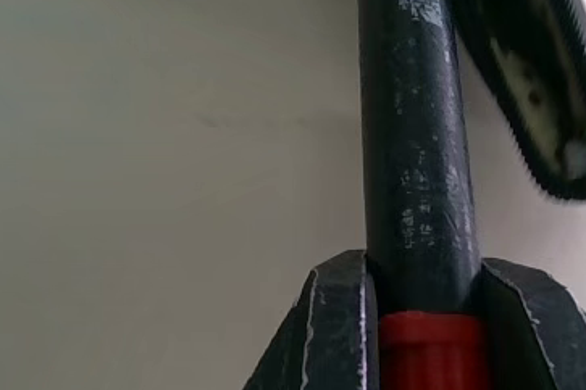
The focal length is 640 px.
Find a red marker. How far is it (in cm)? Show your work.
Location: (415, 139)
Edge pixels: (369, 243), (473, 237)
Span in the image = sqrt((473 - 369)^2 + (243 - 237)^2) = 104 px
Physical span ≈ 1.5 cm
Depth = focal length * physical span / span in the image = 640 * 1.5 / 104 = 9.2 cm
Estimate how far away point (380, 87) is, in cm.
10.9
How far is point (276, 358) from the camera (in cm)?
6.9
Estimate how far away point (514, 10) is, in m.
0.159
